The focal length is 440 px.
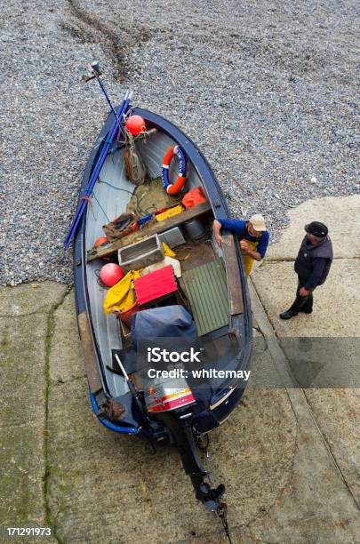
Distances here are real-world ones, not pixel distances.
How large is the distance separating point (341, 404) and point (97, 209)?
4.34 meters

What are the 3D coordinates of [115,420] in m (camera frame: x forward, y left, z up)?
(4.32, 0.63, -1.44)

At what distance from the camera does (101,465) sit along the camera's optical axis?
4852mm

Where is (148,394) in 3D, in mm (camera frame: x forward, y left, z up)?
(3982, 280, -1099)

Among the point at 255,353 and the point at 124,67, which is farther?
the point at 124,67

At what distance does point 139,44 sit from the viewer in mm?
11250

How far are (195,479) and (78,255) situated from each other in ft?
10.3

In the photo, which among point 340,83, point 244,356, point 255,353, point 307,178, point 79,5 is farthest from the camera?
point 79,5

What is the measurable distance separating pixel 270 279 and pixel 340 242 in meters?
1.39

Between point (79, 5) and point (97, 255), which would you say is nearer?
point (97, 255)

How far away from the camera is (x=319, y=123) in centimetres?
917

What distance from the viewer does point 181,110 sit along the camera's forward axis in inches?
373

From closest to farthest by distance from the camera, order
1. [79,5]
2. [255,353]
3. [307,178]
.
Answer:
[255,353], [307,178], [79,5]

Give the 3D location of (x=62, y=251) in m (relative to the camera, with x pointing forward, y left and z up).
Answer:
(7.06, 1.87, 0.33)

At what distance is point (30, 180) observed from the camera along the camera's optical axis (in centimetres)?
816

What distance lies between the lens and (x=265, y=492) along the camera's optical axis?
457 cm

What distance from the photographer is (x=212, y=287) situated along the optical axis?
17.3 ft

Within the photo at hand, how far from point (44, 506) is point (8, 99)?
28.2 ft

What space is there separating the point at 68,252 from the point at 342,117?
21.0ft

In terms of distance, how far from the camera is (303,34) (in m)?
11.8

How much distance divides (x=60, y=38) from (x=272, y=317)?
9.60m

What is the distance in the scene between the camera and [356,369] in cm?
545

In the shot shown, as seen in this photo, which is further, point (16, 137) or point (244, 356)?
point (16, 137)
